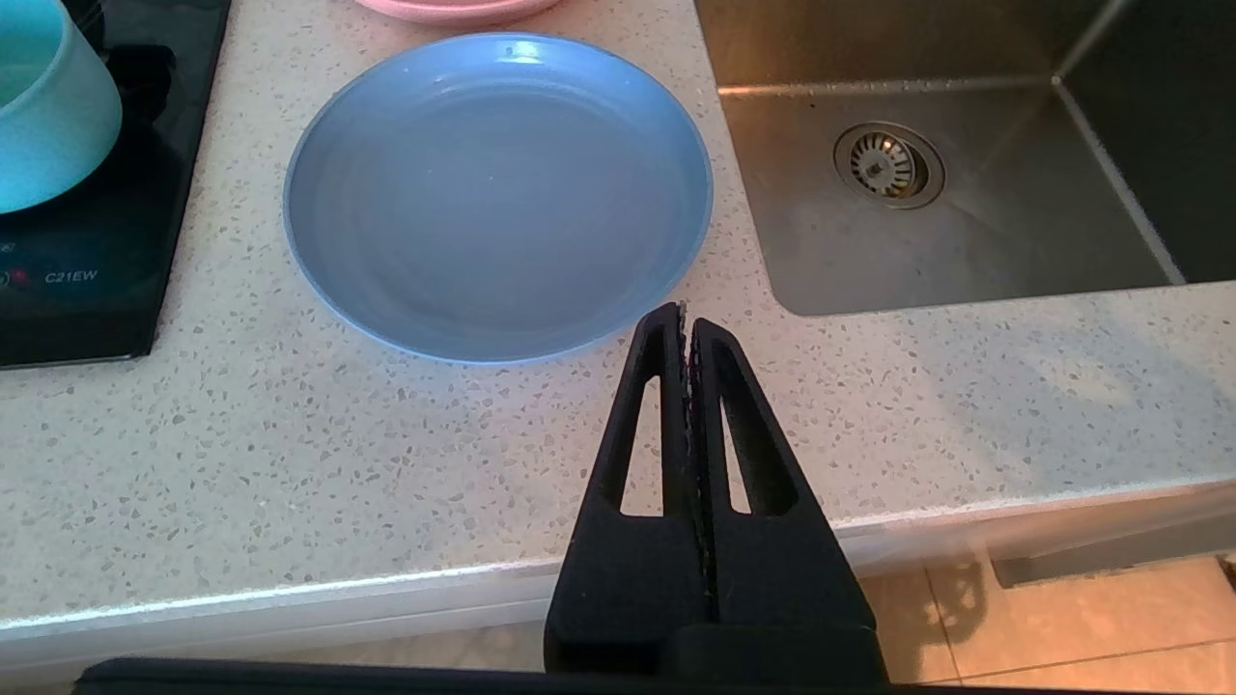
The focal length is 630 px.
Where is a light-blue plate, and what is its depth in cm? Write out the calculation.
Location: (496, 192)
Opposite edges: (283, 199), (712, 199)
Apparent size = 712 - 283 = 429 px
Real size: about 19.2 cm
Distance = focal length * real size / apparent size = 630 * 19.2 / 429 = 28.2 cm
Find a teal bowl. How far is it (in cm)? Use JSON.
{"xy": [48, 106], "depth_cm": 26.3}
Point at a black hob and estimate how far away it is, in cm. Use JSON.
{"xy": [97, 281], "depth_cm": 26.6}
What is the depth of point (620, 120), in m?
0.325
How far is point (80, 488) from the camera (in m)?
0.233
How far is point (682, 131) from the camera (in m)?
0.309
